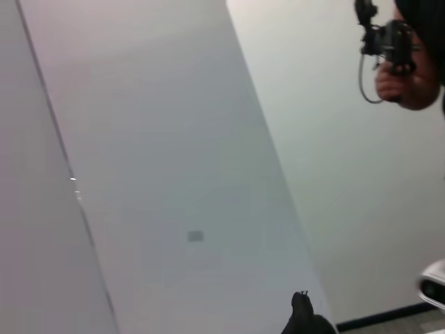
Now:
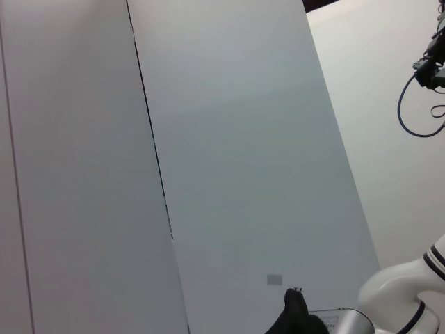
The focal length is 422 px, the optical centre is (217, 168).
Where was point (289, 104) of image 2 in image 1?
[198, 49]
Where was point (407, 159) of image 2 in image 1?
[313, 104]
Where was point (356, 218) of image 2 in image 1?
[272, 166]
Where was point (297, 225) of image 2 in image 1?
[214, 178]
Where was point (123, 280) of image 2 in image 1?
[23, 257]
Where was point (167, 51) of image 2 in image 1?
out of view
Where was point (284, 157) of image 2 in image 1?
[196, 108]
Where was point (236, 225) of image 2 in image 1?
[150, 183]
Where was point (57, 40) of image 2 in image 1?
out of view
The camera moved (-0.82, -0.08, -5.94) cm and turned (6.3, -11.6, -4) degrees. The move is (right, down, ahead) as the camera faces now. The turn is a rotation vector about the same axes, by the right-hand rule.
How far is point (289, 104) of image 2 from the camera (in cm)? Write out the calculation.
Same point in image 1: (198, 49)
Lens distortion: small
With the camera's turn undone = (198, 49) rotated by (-6.3, 11.6, 4) degrees = (290, 99)
Shift in y = 99 − 104 = -5 px, too small to triangulate
Depth ≈ 91.2 cm
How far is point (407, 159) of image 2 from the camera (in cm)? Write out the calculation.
Same point in image 1: (313, 104)
Lens distortion: small
With the camera's turn undone = (313, 104) rotated by (-6.3, 11.6, 4) degrees = (410, 158)
Shift in x = 410 − 407 = 3 px, too small to triangulate
Depth ≈ 211.0 cm
